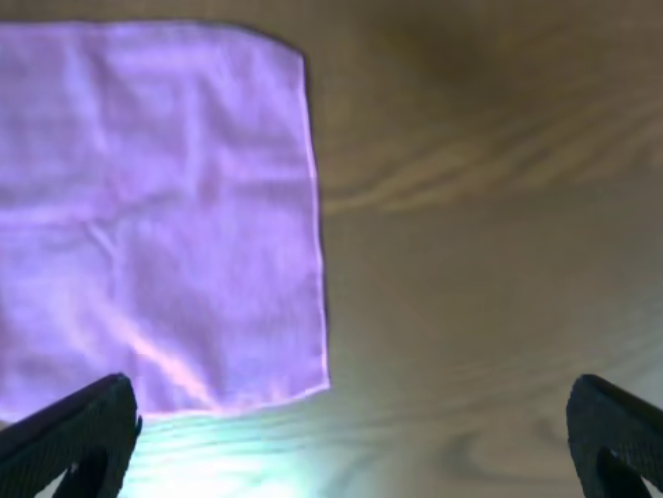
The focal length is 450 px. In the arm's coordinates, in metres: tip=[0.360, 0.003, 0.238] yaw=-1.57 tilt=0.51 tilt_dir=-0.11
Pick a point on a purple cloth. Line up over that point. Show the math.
Purple cloth: at (115, 223)
Where the gripper would land: (325, 317)
Error right in the picture ≈ -0.154 m
Error up in the picture ≈ 0.067 m
Picture right, in the arm's axes = (cos(yaw), sin(yaw)) = (cos(-1.57), sin(-1.57)) = (0.001, -1.000)
Picture up, in the arm's axes = (-sin(yaw), cos(yaw)) = (1.000, 0.001)
Move = error right × picture right + error up × picture up = -0.154 × (0.001, -1.000) + 0.067 × (1.000, 0.001) = (0.067, 0.154) m
Goal = tip + move = (0.360, 0.003) + (0.067, 0.154) = (0.427, 0.157) m
Distance to move = √(0.067² + 0.154²) = 0.168 m
Already lined up (within 0.02 m)? 0.168 ≥ 0.02, so no
